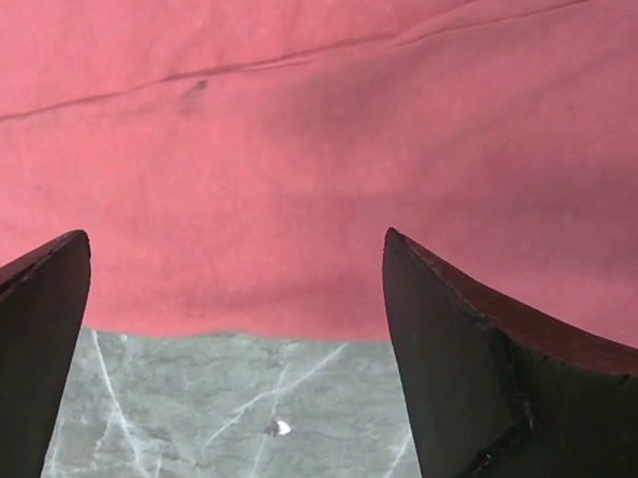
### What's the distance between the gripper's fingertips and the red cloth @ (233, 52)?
3.4 inches.

